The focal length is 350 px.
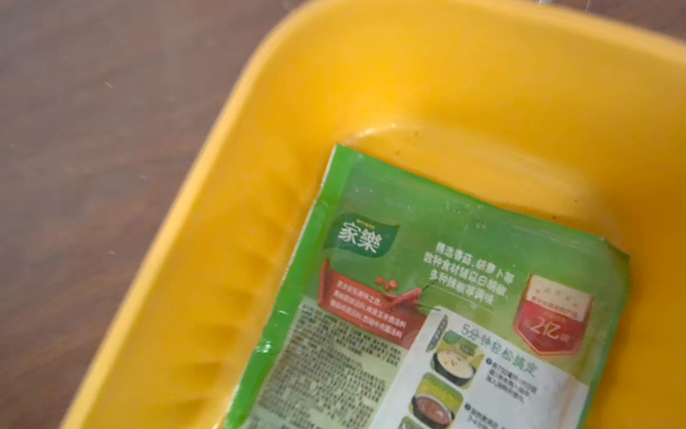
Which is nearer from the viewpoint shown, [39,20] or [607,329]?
[607,329]

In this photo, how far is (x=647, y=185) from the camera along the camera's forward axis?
0.137 meters

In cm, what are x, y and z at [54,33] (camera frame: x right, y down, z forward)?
(-18.7, -10.8, 23.5)

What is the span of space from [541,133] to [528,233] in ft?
0.128

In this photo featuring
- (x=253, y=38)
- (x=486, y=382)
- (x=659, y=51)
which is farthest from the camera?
(x=253, y=38)

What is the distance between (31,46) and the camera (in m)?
0.235

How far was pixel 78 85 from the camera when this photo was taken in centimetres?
22.0

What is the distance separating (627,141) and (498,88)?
1.93 inches

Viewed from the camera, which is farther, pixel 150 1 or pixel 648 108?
pixel 150 1

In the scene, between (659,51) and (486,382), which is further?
(486,382)

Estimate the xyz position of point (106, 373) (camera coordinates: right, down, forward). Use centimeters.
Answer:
(-6.6, 4.1, 9.4)

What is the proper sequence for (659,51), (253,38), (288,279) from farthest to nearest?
1. (253,38)
2. (288,279)
3. (659,51)

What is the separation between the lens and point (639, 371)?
12.8 cm

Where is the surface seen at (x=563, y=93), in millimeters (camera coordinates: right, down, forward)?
(80, -40, 133)

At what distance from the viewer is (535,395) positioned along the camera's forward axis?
0.428ft

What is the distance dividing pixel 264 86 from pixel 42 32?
0.697 ft

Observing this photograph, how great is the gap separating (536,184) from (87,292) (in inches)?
8.91

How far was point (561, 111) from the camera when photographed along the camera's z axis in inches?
5.46

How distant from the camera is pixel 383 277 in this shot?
0.150 m

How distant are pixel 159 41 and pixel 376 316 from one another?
0.199 metres

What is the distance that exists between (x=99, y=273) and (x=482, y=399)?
0.192 meters

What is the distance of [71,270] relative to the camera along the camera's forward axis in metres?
0.185

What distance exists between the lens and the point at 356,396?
0.450 feet
